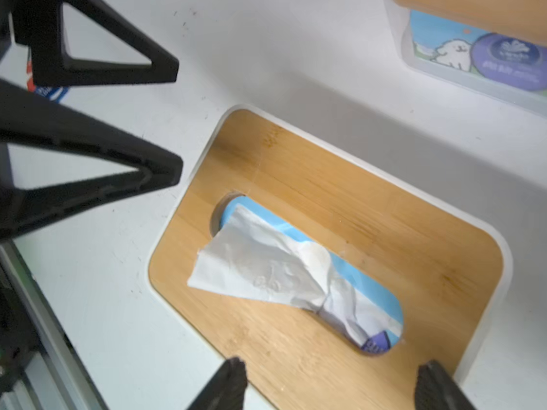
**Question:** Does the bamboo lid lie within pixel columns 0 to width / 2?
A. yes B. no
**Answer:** B. no

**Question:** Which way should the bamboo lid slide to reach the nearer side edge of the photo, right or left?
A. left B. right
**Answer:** B. right

